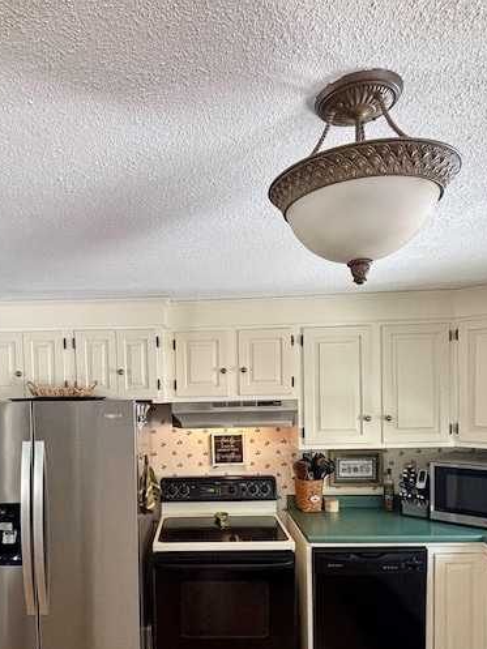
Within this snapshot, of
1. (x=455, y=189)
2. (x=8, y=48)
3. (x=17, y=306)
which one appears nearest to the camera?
(x=8, y=48)

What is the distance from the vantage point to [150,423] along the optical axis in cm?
326

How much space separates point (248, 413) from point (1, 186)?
1.95m

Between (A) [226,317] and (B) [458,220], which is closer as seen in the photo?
(B) [458,220]

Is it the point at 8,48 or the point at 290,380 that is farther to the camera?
the point at 290,380

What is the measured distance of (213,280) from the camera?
2.64m

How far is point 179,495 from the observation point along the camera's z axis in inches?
119

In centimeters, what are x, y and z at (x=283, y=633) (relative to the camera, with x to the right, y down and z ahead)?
(22, 163, 245)

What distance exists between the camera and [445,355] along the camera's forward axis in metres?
3.18

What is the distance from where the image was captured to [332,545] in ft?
8.56

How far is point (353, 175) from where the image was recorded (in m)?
0.90

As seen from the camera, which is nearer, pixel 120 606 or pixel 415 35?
pixel 415 35

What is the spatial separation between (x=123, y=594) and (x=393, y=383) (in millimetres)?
1995

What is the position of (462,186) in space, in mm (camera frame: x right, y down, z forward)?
(615, -375, 1611)

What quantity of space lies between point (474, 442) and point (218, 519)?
156cm

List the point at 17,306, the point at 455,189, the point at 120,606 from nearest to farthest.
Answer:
the point at 455,189 < the point at 120,606 < the point at 17,306

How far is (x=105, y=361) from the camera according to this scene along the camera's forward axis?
2.91 m

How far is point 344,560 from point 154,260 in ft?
5.99

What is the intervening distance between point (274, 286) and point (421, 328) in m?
0.97

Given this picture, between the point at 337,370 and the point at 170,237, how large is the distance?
5.41 feet

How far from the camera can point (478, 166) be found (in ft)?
4.89

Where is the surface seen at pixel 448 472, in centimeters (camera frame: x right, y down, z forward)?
(116, 86, 293)

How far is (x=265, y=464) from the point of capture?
10.9ft
